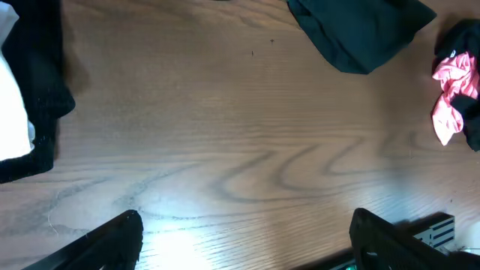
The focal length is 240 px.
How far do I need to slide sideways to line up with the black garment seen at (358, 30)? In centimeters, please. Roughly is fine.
Close to 19 cm right.
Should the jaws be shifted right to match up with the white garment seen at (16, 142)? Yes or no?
no
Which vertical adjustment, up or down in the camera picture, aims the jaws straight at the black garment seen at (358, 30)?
It has to go up to point at the black garment seen at (358, 30).
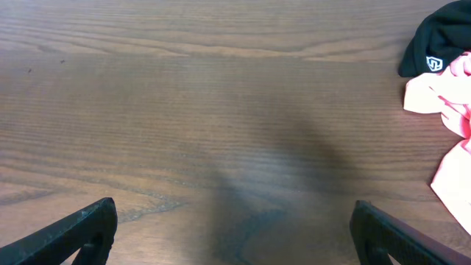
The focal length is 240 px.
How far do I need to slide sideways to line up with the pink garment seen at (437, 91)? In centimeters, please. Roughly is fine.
Close to 20 cm right.
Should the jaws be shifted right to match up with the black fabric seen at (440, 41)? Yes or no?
yes
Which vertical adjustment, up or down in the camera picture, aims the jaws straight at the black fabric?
It has to go up to point at the black fabric.
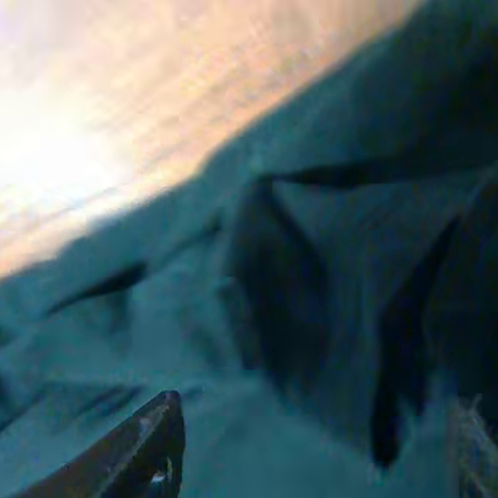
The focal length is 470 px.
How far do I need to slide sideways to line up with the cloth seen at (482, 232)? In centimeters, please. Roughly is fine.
Close to 4 cm right.
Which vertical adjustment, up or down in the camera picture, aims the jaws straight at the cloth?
It has to go up to point at the cloth.
